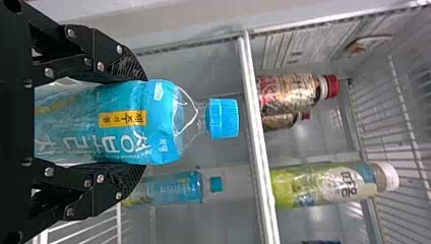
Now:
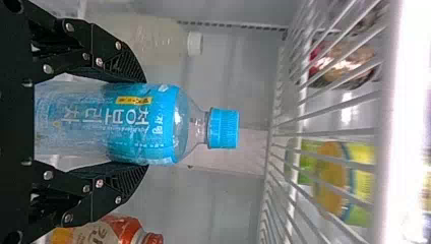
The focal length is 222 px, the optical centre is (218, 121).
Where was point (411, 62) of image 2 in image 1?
[259, 149]
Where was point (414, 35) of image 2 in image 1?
[258, 140]
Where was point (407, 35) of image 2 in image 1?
[256, 141]
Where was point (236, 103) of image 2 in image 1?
[223, 149]
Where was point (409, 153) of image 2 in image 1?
[265, 178]
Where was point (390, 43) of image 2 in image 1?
[252, 144]
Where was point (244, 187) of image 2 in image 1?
[243, 207]
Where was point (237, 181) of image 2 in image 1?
[237, 204]
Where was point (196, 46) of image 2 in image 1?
hidden
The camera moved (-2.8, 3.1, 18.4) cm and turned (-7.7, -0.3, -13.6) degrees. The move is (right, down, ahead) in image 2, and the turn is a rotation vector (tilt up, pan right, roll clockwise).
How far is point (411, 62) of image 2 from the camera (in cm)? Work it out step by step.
In image 1: (259, 149)
Lens distortion: small
Corrected for the turn = (259, 149) rotated by (7.7, 0.3, 13.6) degrees = (256, 128)
Disparity in x = 256 − 411 = -155 px
Pixels from centre = 256 − 218 = 38 px
Depth = (focal length × move right − pixels from centre × move ahead) ÷ disparity = (222 × (-2.8) − 38 × 18.4) ÷ (-155) = (-621.6 − 699.2) ÷ (-155) = -1320.8 ÷ (-155) = 8.5 cm
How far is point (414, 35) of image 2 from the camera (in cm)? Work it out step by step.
In image 1: (258, 140)
Lens distortion: small
Corrected for the turn = (258, 140) rotated by (7.7, 0.3, 13.6) degrees = (257, 119)
Disparity in x = 257 − 414 = -157 px
Pixels from centre = 257 − 218 = 39 px
Depth = (focal length × move right − pixels from centre × move ahead) ÷ disparity = (222 × (-2.8) − 39 × 18.4) ÷ (-157) = (-621.6 − 717.6) ÷ (-157) = -1339.2 ÷ (-157) = 8.5 cm
